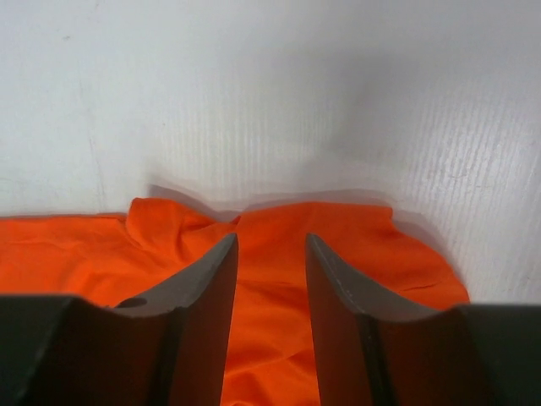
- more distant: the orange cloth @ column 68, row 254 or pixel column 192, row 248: orange cloth @ column 68, row 254
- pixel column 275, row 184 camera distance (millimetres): 212
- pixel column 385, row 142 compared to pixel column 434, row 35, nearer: pixel column 434, row 35
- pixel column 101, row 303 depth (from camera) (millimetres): 314
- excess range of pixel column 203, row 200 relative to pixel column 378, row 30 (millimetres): 71
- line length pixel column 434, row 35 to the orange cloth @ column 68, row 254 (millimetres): 331
